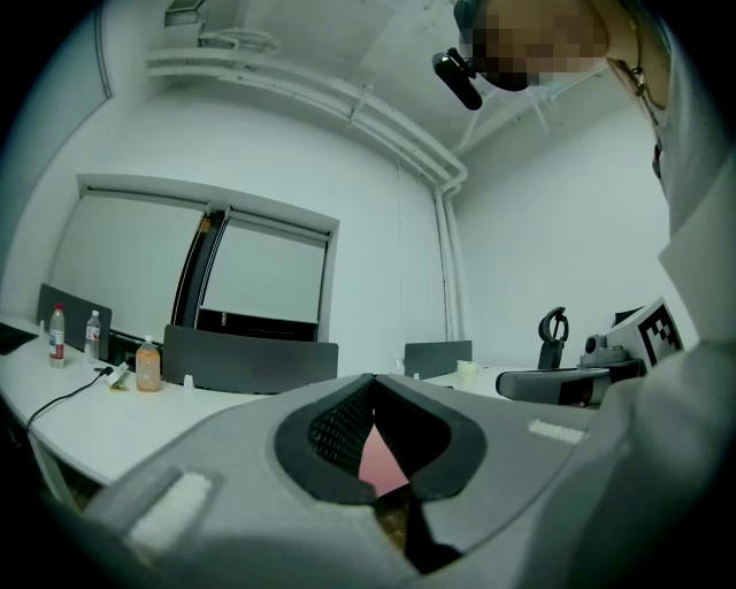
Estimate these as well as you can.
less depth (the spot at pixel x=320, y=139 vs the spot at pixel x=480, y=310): The spot at pixel x=320, y=139
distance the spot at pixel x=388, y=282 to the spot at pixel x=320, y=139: 1280 mm
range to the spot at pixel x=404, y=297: 1203 mm
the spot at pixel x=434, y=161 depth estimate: 1428 mm
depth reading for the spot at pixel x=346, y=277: 992 mm
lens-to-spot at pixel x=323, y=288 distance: 1071 mm
